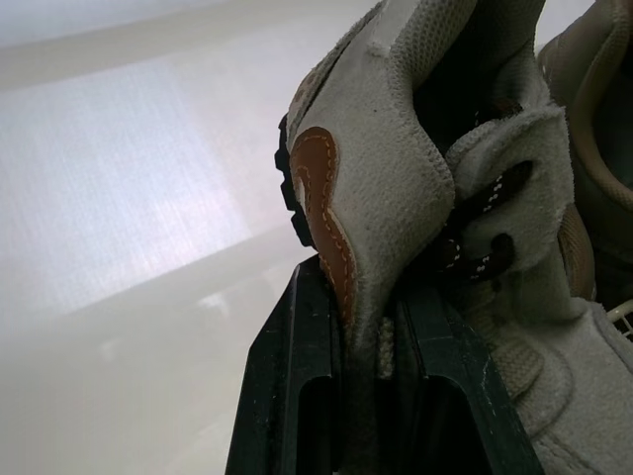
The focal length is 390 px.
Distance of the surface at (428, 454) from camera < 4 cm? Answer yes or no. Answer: no
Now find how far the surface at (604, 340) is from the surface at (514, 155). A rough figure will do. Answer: ~5 cm
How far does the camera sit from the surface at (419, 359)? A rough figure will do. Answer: ~6 cm
